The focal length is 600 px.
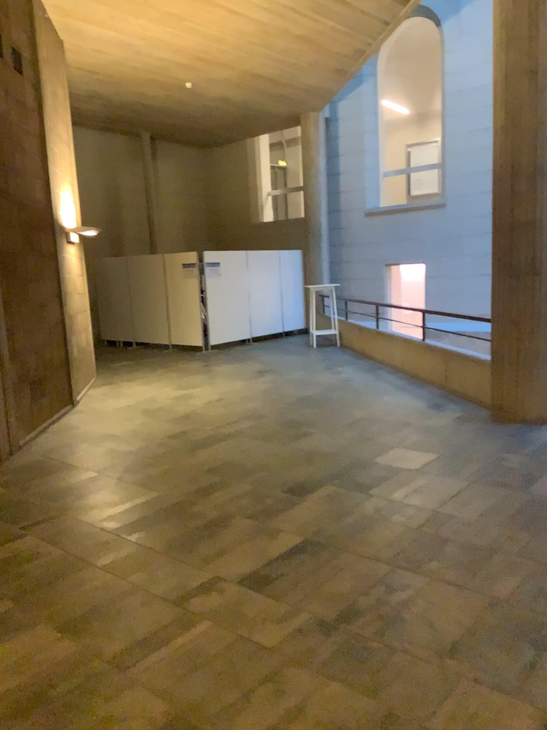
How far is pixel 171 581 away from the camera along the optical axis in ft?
9.73

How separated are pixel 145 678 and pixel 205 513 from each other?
1549 mm

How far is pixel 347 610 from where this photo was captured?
8.71 ft

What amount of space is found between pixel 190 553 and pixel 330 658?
3.77 feet

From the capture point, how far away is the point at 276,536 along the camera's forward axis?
344 cm

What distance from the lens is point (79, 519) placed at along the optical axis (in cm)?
378

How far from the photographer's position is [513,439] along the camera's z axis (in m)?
4.93

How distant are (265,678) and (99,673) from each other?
64 centimetres

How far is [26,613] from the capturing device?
2.75 metres

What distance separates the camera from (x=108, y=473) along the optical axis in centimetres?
459

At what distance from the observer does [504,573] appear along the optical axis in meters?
2.89

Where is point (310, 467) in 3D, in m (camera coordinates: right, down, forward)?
(0.29, 0.84, 4.54)

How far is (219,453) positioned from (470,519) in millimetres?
2145

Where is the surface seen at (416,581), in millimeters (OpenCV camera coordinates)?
(686, 1072, 2865)

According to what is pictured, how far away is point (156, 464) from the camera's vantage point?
4.74 m

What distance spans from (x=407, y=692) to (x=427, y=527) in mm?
1380

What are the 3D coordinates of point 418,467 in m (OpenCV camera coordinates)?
(1.08, 0.82, 4.43)
